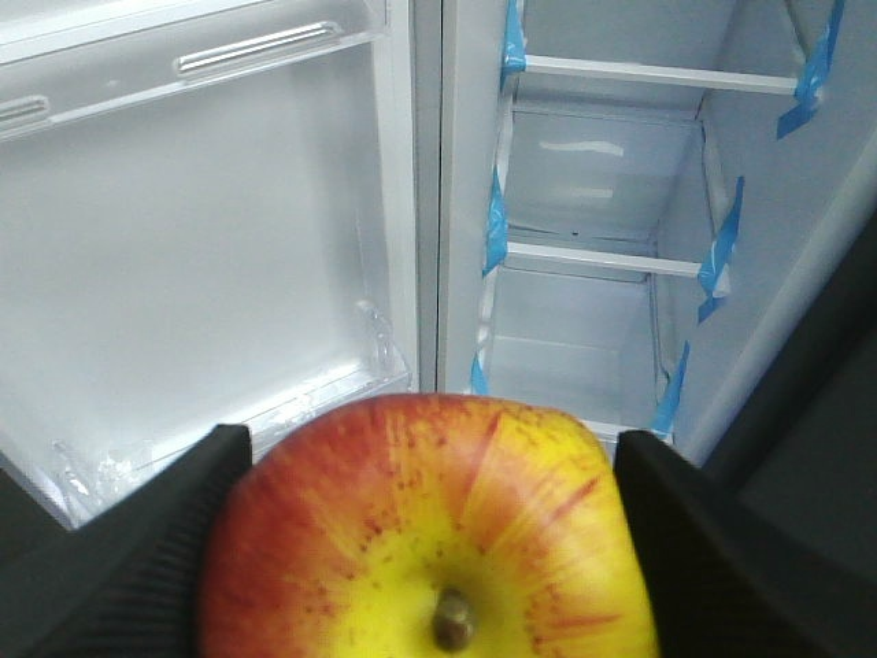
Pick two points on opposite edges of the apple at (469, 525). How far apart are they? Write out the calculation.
Actual size: about 5.8 cm
Edges: (214, 525), (625, 525)
Apparent size = 625 - 214 = 411 px
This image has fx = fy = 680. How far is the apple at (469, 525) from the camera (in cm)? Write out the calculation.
Distance = focal length * actual size / apparent size = 680 * 5.8 / 411 = 9.6 cm
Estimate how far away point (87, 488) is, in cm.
52.8
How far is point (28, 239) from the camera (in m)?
0.41
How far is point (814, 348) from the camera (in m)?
0.67
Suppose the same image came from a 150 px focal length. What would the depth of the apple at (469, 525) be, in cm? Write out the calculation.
Distance = focal length * actual size / apparent size = 150 * 5.8 / 411 = 2.1 cm
